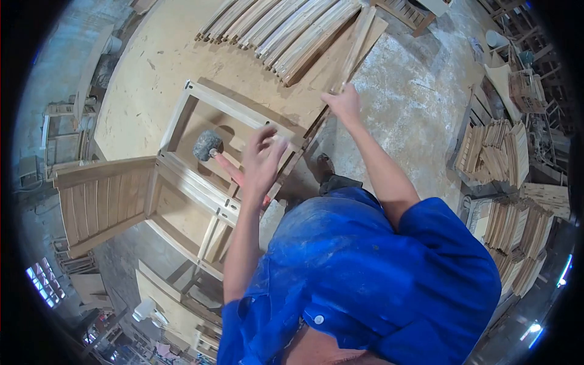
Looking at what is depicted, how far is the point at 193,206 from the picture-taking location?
2.012ft

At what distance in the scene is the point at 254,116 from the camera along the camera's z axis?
0.49m

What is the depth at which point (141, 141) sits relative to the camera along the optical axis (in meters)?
0.58

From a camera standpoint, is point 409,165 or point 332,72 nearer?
point 332,72

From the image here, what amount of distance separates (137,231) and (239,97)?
219.6cm

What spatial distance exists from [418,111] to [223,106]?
4.693 feet

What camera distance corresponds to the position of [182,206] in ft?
2.02

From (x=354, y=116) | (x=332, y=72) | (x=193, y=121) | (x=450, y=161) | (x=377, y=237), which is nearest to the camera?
(x=377, y=237)

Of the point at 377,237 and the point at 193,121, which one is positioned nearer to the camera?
the point at 377,237

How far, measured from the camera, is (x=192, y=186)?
55.0 centimetres

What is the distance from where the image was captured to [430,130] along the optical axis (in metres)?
1.23

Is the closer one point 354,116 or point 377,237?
point 377,237

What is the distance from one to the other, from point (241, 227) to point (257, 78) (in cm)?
44.2

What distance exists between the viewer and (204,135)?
49.3 cm

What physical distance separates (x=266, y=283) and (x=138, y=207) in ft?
2.08

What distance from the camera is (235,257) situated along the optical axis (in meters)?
0.36

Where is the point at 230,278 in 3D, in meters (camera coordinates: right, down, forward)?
(-0.148, 0.224, 0.354)

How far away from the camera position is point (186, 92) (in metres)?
0.49

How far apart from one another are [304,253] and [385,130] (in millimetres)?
1278

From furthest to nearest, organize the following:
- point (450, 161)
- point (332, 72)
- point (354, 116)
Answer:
1. point (450, 161)
2. point (332, 72)
3. point (354, 116)

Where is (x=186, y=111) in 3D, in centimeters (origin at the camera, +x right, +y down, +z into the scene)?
(-38.5, -22.9, 53.6)

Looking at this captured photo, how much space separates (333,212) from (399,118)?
1.26 m

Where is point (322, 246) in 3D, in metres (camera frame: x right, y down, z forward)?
(0.041, 0.109, 0.282)
